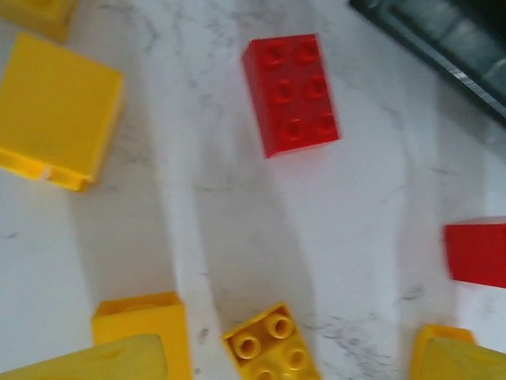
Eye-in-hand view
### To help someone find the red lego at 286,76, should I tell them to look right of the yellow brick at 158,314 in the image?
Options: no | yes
yes

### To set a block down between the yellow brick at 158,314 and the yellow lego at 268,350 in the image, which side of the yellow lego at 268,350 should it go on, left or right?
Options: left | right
left

